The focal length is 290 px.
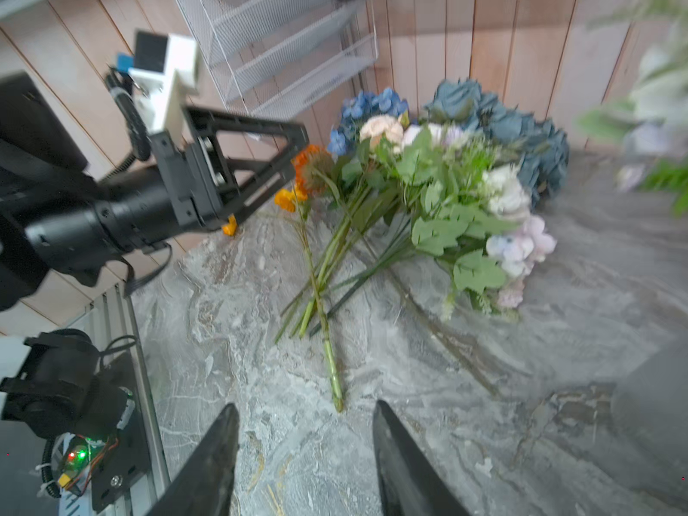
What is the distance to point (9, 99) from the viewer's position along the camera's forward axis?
0.451 ft

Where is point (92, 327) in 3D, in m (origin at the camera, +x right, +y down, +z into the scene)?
(-0.496, 0.128, 0.503)

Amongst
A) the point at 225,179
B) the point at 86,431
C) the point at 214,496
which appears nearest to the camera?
the point at 214,496

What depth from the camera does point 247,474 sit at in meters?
0.30

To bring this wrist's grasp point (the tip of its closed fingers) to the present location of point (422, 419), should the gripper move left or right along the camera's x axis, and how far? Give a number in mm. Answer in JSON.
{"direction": "right", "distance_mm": 89}

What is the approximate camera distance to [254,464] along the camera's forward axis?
0.30 meters

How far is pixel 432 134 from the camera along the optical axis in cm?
35.8

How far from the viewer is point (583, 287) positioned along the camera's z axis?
0.35 m

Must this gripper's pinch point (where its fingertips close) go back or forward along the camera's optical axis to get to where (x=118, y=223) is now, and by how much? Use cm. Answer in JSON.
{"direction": "forward", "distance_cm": 9.2}

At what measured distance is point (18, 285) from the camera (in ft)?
0.56

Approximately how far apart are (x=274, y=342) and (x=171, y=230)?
0.23 m

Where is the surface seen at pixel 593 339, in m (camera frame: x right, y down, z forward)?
(0.238, 0.073, 0.319)

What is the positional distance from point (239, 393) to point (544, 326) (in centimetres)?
35.5

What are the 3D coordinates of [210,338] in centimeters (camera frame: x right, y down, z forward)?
(-20.9, 11.7, 42.3)

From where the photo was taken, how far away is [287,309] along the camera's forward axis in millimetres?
410

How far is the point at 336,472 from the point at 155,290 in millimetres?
464

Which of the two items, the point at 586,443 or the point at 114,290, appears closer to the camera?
the point at 586,443

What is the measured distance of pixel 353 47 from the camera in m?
0.63

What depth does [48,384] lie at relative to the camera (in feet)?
0.86

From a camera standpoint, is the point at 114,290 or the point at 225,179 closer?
the point at 225,179

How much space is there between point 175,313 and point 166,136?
39.4cm

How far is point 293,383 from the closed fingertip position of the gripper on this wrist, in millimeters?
279

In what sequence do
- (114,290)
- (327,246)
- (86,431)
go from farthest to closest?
(114,290) → (327,246) → (86,431)

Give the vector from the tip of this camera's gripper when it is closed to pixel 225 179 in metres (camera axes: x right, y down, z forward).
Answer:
(-0.061, -0.096, 0.079)

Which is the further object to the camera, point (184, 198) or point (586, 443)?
point (586, 443)

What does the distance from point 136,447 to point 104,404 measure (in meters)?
0.07
